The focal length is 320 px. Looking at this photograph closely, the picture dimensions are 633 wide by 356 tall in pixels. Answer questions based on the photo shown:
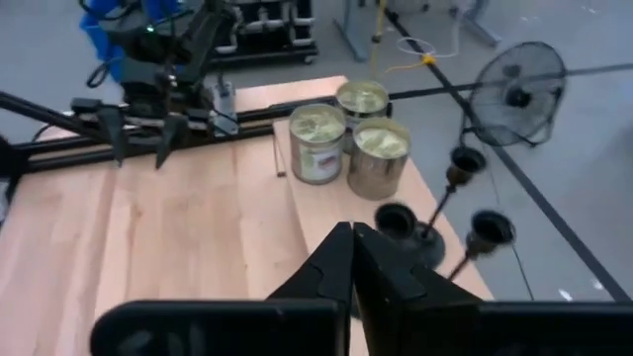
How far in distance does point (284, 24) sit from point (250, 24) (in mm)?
233

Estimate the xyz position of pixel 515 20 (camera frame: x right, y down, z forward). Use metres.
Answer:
(1.830, -1.491, 2.930)

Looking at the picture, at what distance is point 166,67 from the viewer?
45.5 centimetres

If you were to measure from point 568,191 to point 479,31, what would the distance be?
5.591ft

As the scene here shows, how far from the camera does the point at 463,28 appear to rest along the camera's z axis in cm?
281.9

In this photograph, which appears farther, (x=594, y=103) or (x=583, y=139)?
(x=594, y=103)

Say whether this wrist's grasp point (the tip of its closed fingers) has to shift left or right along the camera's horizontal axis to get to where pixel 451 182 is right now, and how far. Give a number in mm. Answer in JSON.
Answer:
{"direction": "right", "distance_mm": 116}

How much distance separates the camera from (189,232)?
58.6cm

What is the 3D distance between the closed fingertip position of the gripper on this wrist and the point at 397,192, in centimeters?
37.7

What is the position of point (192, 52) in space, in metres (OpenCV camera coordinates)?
(-0.217, -0.222, 0.549)

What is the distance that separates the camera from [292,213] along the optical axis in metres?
0.619

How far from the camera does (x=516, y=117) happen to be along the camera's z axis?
176.3 centimetres

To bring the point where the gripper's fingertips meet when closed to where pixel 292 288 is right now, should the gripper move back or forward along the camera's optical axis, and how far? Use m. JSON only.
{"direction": "back", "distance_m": 0.047}

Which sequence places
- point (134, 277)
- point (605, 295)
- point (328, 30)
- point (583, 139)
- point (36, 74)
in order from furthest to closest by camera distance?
point (328, 30) → point (36, 74) → point (583, 139) → point (605, 295) → point (134, 277)

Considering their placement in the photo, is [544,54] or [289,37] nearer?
[544,54]

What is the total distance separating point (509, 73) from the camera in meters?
1.713

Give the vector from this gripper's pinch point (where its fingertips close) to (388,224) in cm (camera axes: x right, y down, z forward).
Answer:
(4.8, 1.8, 15.8)

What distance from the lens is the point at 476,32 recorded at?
276.6cm

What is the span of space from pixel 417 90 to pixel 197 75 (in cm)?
193.5

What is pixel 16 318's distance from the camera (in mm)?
488

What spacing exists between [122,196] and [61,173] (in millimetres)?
159

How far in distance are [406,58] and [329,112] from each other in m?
2.310

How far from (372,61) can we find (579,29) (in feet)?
6.641

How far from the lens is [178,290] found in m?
0.520

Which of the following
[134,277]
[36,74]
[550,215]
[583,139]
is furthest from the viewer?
[36,74]

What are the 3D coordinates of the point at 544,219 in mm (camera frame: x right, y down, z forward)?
(1138, 190, 1593)

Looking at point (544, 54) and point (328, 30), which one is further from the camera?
point (328, 30)
